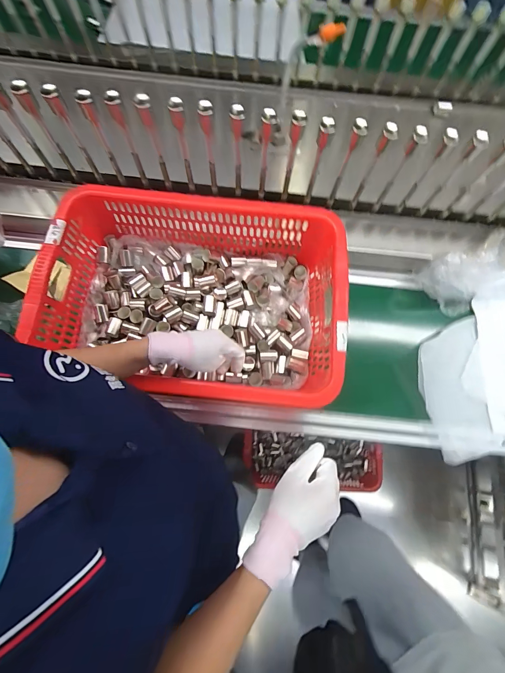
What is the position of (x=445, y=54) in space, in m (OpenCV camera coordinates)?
(0.440, -0.641, 0.719)

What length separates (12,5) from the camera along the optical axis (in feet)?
2.335

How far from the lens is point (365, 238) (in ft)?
2.298

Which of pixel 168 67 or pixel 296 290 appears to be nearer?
pixel 296 290

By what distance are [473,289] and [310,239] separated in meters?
0.400

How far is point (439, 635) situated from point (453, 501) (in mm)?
1121

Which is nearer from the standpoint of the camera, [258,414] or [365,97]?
[258,414]

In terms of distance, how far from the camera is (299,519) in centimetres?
35.0

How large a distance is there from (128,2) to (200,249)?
75.0 cm

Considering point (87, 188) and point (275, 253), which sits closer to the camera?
point (87, 188)

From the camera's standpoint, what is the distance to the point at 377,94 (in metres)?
0.813

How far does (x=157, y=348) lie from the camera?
0.451 m

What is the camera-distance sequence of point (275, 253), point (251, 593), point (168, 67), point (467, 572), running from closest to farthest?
point (251, 593) → point (275, 253) → point (168, 67) → point (467, 572)

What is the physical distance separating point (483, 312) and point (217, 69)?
2.909 ft

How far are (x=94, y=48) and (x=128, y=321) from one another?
723mm

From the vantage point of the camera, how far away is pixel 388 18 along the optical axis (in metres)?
0.676

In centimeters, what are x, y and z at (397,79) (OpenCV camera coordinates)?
(36.1, -63.9, 78.6)

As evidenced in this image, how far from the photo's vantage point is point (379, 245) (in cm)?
70.6

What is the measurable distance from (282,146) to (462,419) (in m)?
0.746

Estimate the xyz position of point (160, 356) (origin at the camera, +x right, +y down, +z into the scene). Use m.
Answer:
(-0.132, 0.029, 0.454)

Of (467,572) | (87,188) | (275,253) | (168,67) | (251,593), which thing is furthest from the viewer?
(467,572)

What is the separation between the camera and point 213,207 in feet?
1.945

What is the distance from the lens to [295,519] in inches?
13.81
